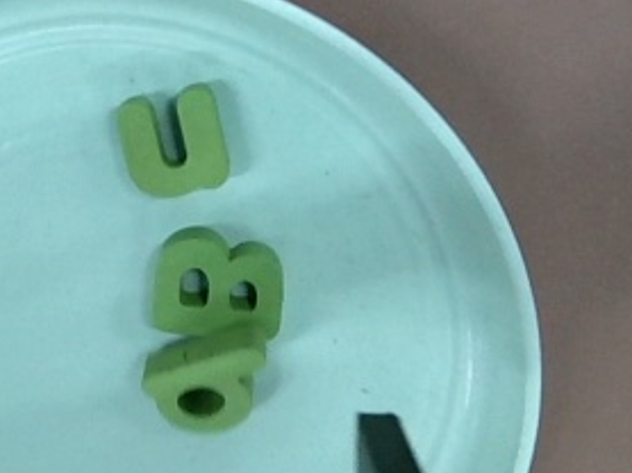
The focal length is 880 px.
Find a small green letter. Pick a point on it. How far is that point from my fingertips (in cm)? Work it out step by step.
Where the fingertips would meet: at (158, 444), depth: about 16.4 cm
Small green letter: at (183, 167), depth: about 20.3 cm
Forward = object depth - fingertip depth = 20.3 - 16.4 = 3.9 cm
Right of the fingertips: about 0.3 cm
Down from the fingertips: about -5.0 cm
Total distance = sqrt(forward^2 + right^2 + down^2) = sqrt(3.9^2 + 0.3^2 + (-5.0)^2) = 6.3 cm
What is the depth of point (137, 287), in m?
0.220
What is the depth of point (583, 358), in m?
0.221
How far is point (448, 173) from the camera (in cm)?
18.8
